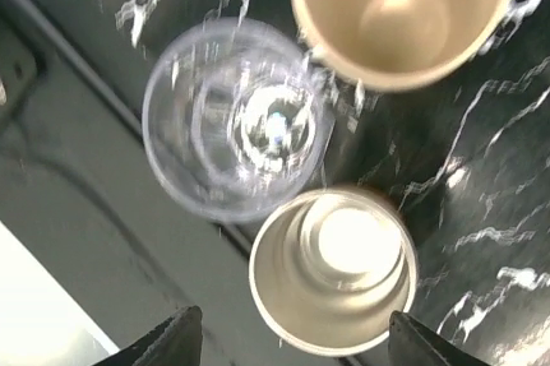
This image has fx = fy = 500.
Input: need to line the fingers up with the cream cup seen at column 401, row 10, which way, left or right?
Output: right
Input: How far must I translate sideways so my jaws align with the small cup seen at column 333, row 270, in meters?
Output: right 0.024 meters
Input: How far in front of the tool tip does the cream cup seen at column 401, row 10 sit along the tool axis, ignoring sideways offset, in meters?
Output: 0.190 meters
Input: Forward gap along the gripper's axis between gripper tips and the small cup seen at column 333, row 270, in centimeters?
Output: 10.7 centimeters
